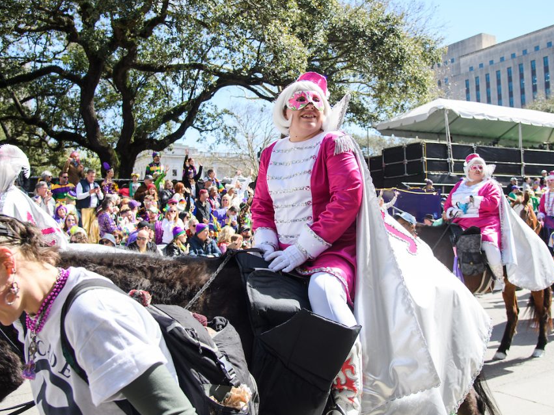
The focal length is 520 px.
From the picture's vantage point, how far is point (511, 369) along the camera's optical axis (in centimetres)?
620

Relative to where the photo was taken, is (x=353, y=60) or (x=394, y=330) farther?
(x=353, y=60)

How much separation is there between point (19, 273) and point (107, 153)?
18.2m

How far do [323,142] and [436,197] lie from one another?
1121 centimetres

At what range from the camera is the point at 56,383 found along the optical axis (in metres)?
1.62

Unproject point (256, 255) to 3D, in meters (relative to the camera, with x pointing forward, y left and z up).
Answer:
(2.90, 0.12, -0.27)

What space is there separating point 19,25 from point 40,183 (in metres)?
10.6

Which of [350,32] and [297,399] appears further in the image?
[350,32]

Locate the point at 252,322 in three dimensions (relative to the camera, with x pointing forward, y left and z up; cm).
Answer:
(250, 12, -55)

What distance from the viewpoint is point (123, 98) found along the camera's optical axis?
1965cm

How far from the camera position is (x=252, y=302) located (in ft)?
8.17

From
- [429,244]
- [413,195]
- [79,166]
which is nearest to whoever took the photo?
[429,244]

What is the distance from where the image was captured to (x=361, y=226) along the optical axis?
115 inches

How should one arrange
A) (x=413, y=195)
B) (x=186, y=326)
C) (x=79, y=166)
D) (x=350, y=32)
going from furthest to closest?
1. (x=350, y=32)
2. (x=413, y=195)
3. (x=79, y=166)
4. (x=186, y=326)

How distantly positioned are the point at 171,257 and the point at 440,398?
5.44 feet

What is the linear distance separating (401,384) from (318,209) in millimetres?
1059

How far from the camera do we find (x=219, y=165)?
180ft

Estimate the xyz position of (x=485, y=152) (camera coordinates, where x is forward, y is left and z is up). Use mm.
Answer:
(19195, -7622, 2006)

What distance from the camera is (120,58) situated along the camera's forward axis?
19270 millimetres

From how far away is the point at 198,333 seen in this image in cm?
185

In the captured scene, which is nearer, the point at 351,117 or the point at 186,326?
the point at 186,326

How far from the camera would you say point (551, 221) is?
9.28 m

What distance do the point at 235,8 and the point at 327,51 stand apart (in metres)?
4.59
